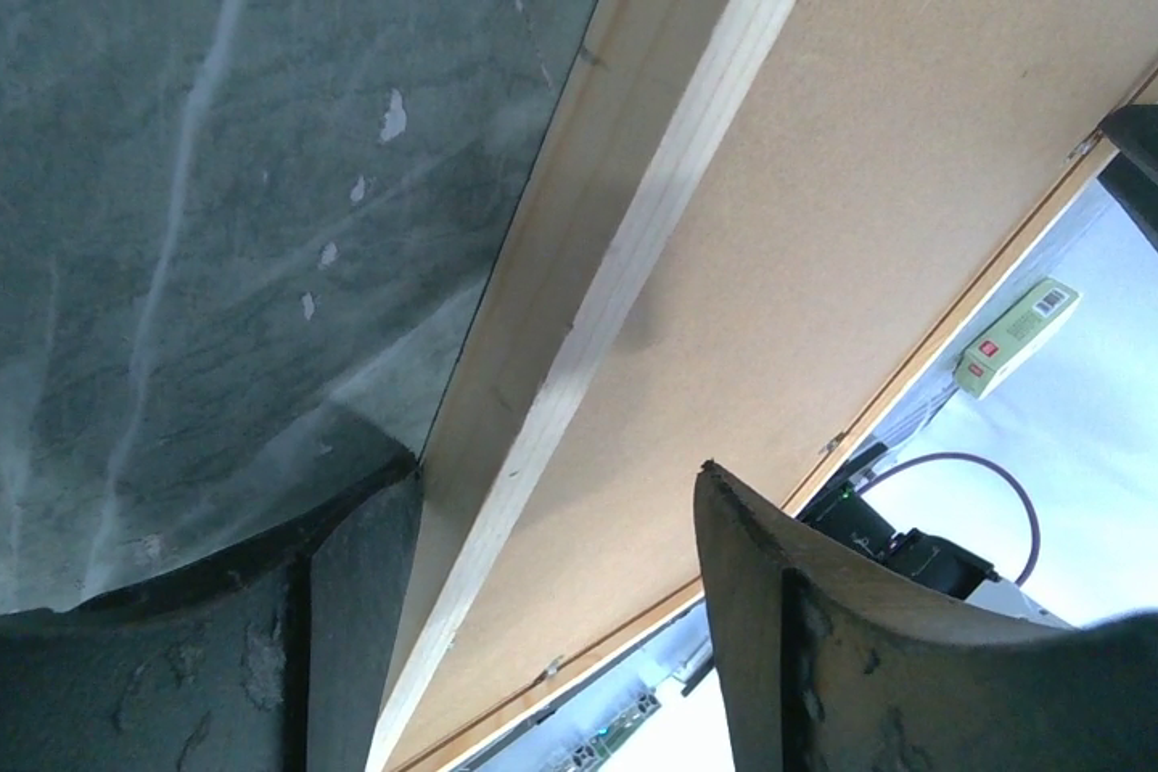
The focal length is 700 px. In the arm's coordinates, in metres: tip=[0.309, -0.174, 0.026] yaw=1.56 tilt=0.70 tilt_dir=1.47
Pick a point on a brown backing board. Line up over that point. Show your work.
Brown backing board: at (920, 113)
Where the gripper would land: (503, 418)
Offset right in the picture ≈ 0.129 m
Offset up in the picture ≈ 0.029 m
Picture right, in the arm's axes = (cos(yaw), sin(yaw)) = (cos(1.56), sin(1.56)) = (0.011, 1.000)
Picture up, in the arm's axes = (-sin(yaw), cos(yaw)) = (-1.000, 0.011)
Move = offset right * picture right + offset up * picture up = 0.129 * (0.011, 1.000) + 0.029 * (-1.000, 0.011) = (-0.028, 0.129) m
New position = tip + move = (0.309, -0.174) + (-0.028, 0.129) = (0.281, -0.045) m
Distance to move = sqrt((-0.028)^2 + 0.129^2) = 0.132 m
Already lined up (within 0.02 m)? 0.132 >= 0.02, so no
